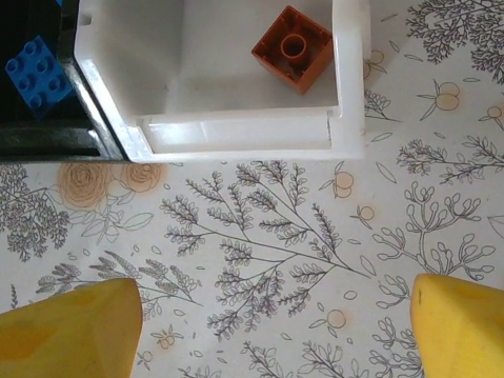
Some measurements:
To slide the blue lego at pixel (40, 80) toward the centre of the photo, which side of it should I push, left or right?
left
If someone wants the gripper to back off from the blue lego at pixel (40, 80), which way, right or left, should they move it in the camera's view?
right
